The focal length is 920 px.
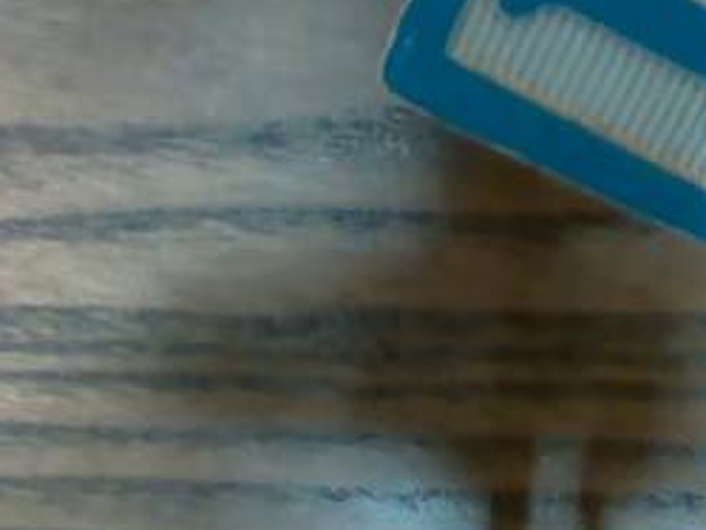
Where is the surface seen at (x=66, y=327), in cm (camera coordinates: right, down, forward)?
(-3.0, 0.7, 10.5)

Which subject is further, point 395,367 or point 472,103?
point 395,367

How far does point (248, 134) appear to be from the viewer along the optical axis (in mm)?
96

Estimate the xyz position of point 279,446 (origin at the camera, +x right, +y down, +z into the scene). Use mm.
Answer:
(-8, 20, 104)

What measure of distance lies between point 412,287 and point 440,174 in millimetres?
12

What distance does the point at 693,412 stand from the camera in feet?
0.31

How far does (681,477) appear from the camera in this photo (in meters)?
0.10

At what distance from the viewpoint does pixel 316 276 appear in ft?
0.32

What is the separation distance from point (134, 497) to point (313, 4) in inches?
2.30

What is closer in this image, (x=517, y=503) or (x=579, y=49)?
(x=579, y=49)

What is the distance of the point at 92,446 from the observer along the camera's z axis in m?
0.11

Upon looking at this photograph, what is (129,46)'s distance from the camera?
96mm

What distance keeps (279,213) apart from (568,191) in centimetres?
3.0

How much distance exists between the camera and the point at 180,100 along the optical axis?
0.10m

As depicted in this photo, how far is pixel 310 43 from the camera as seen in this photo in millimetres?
93

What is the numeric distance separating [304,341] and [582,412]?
0.03 m

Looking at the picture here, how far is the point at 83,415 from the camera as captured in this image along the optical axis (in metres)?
0.11

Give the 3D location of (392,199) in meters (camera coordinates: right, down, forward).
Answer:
(0.004, -0.007, 0.095)

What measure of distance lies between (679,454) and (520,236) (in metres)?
0.03

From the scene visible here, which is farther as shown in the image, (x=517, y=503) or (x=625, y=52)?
(x=517, y=503)

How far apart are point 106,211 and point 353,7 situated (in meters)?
0.03
